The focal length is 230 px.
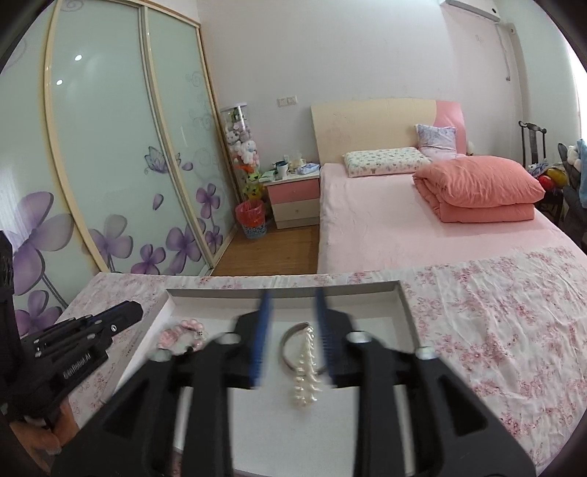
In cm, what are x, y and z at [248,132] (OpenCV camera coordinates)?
(-39.1, -93.8, 182.7)

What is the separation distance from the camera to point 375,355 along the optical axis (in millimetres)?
67

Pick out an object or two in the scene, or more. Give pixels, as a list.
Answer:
- silver bangle (288, 339)

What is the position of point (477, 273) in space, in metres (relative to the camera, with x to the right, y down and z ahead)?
(0.270, 0.051, 0.247)

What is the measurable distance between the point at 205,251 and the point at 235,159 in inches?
34.78

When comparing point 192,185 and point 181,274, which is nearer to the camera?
point 181,274

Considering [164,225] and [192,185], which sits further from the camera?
[192,185]

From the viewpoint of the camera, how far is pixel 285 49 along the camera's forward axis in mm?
1508

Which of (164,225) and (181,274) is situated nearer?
(164,225)

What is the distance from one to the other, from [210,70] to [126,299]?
7.290 ft

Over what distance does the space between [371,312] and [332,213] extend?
0.959m

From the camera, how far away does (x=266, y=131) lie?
1952 millimetres

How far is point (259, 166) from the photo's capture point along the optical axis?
2113mm

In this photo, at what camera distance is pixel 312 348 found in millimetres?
213

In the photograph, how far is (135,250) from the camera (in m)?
1.004

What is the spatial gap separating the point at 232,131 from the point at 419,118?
168.7cm

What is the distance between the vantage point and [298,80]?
1666 mm

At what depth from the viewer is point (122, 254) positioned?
0.903 m
